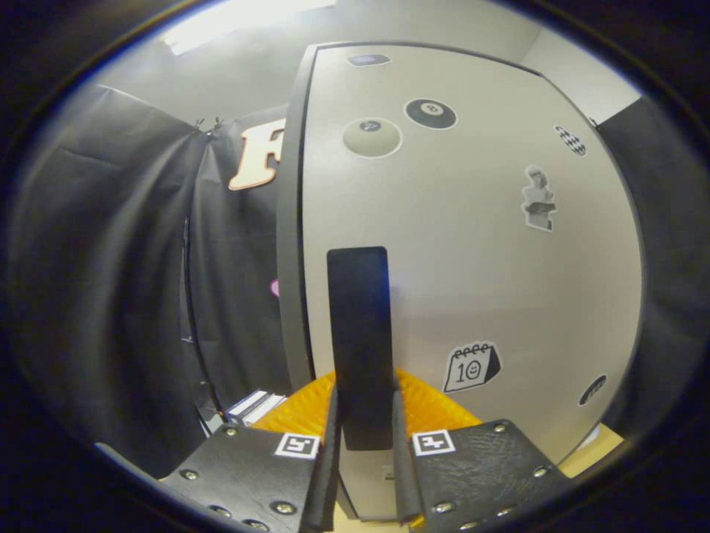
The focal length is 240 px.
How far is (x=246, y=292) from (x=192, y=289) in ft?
0.864

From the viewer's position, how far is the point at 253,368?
76.5 centimetres

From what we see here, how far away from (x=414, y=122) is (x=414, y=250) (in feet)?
0.480

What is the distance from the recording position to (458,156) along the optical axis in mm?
185

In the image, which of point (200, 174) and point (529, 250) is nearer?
point (529, 250)

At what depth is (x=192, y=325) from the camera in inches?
30.63

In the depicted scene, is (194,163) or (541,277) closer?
(541,277)

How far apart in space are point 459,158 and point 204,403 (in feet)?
3.920

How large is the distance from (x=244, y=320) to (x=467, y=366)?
79.0cm

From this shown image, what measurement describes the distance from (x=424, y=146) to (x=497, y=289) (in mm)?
156

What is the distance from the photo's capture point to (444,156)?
185 mm

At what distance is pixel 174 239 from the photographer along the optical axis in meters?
0.772

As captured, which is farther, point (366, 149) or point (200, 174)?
point (200, 174)

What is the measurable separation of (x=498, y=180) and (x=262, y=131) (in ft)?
3.262

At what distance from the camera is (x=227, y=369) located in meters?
0.768

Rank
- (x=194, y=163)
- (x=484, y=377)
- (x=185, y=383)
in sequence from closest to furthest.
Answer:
(x=484, y=377)
(x=185, y=383)
(x=194, y=163)

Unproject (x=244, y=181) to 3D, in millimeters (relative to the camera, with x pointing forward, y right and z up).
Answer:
(807, -424, 372)

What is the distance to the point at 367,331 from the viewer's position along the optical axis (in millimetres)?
124

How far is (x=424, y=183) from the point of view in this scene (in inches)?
7.25

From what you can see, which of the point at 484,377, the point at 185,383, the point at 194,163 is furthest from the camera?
the point at 194,163

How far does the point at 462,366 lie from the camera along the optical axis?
16.9cm

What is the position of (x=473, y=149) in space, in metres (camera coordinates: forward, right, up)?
(0.185, 0.109, 0.128)

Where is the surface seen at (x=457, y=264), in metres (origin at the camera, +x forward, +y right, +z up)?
(0.178, 0.080, 0.002)
